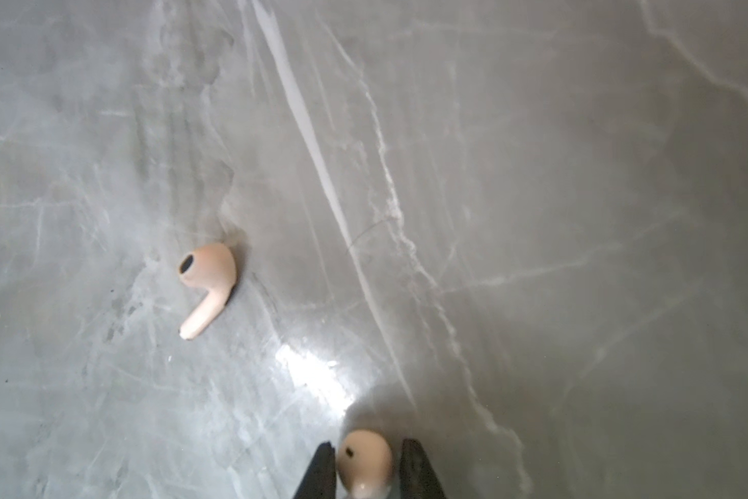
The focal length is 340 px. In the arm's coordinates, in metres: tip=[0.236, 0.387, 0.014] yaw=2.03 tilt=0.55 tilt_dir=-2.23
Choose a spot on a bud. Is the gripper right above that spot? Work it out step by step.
Bud: at (365, 468)
Where the gripper would land: (363, 462)
Offset right in the image ~ 0.001 m
Offset up in the image ~ 0.000 m
Image right, in the arm's axes = (cos(yaw), sin(yaw)) = (cos(2.03), sin(2.03)) = (-0.443, 0.896)
Image up, in the arm's axes = (-sin(yaw), cos(yaw)) = (-0.896, -0.443)
Move = offset right * image right + offset up * image up = 0.001 * (-0.443, 0.896) + 0.000 * (-0.896, -0.443) = (0.000, 0.001) m
Target = tip + move = (0.236, 0.387) + (0.000, 0.001) = (0.236, 0.388) m
Distance to move = sqrt(0.000**2 + 0.001**2) = 0.001 m
Lined up (within 0.02 m)? 0.001 < 0.02, so yes
